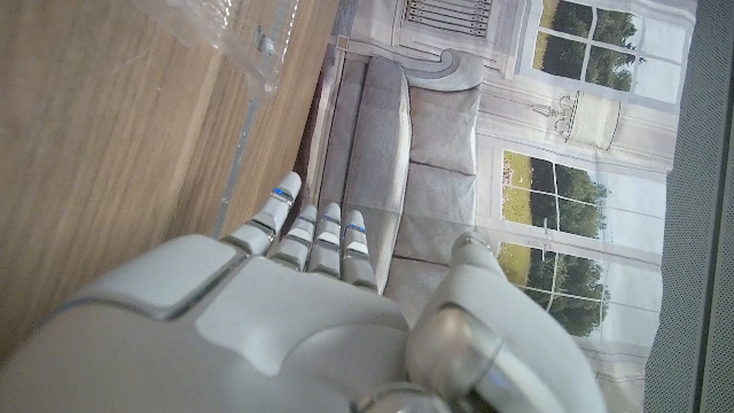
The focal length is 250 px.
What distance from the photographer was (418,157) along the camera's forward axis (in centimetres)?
53.5

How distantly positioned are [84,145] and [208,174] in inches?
4.16

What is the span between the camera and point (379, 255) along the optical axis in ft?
1.73

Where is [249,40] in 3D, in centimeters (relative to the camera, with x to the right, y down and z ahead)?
(-10.6, -14.1, 22.2)

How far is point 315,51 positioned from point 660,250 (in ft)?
2.78

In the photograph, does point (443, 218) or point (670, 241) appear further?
point (670, 241)

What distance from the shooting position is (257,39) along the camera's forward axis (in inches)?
9.20

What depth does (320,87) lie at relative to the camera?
53.7 cm

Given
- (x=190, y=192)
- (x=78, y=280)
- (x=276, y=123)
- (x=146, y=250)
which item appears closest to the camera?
(x=78, y=280)

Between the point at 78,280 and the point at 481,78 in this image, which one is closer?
the point at 78,280

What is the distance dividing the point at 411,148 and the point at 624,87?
1.790 feet

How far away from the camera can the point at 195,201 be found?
21.1 cm

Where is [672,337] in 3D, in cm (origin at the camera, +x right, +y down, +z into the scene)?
(70.0, 26.2, 59.2)

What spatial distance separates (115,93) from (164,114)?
0.03 meters

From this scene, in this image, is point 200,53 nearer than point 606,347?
Yes

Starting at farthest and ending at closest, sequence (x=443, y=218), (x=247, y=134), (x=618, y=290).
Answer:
(x=618, y=290)
(x=443, y=218)
(x=247, y=134)

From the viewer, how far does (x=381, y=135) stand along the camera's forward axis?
53.3 cm

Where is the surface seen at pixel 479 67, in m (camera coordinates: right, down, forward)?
(0.248, -0.312, 0.579)

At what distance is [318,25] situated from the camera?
44.1cm

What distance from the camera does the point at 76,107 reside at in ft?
0.35

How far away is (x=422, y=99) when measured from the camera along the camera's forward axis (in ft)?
1.85

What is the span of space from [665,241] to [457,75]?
59.6 cm

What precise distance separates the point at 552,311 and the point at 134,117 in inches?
27.12
